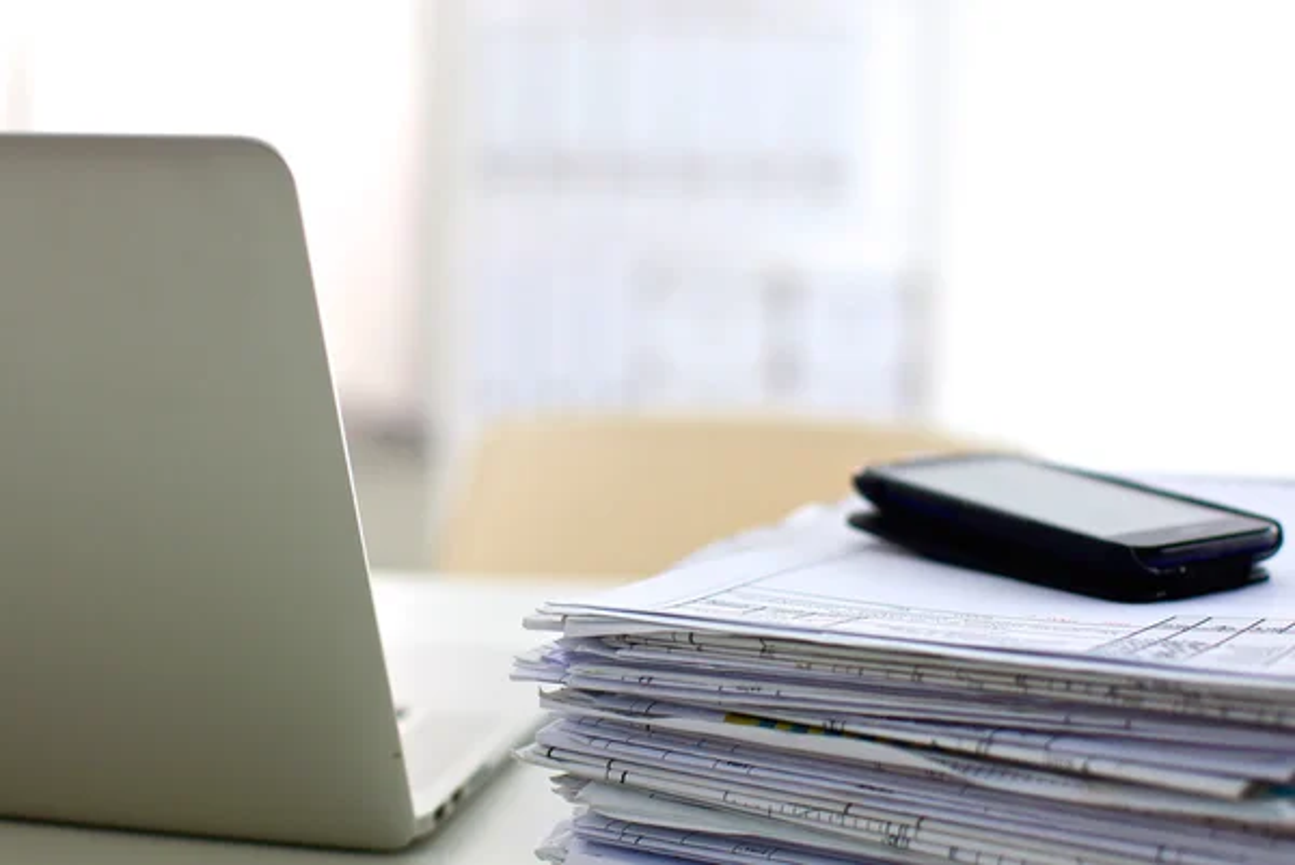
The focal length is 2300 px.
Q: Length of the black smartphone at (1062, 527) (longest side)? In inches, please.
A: 4.2 inches end to end.
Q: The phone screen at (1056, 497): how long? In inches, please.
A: Somewhere around 3.7 inches.
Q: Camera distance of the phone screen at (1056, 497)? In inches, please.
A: Estimated at 24.5 inches.
